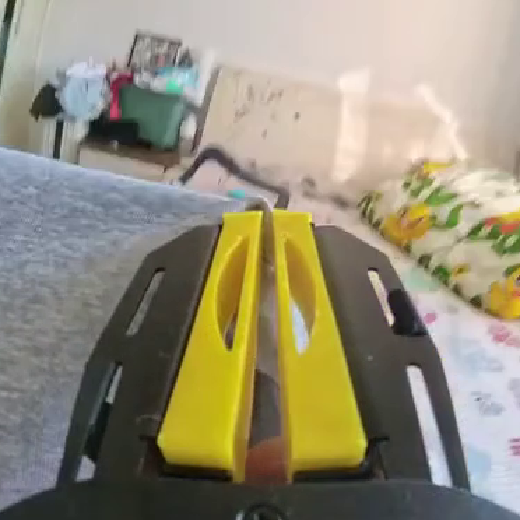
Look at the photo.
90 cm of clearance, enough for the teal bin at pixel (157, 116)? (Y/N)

Y

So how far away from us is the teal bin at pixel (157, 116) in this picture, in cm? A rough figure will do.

248 cm

